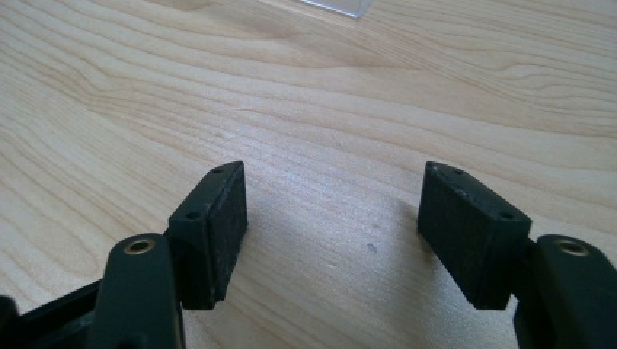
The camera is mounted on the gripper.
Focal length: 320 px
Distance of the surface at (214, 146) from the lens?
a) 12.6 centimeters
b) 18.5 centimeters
a
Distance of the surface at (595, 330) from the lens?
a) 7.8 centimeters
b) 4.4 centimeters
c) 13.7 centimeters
b
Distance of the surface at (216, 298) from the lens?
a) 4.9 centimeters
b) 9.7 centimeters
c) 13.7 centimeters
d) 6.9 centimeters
d
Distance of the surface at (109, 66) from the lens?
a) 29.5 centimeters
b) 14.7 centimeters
b
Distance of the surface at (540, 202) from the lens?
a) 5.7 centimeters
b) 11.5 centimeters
b
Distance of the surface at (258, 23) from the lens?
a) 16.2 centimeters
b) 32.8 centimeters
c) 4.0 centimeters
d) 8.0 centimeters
a
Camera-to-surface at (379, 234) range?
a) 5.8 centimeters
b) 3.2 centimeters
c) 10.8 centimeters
c
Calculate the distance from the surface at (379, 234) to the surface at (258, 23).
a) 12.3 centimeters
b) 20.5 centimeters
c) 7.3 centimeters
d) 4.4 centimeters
a
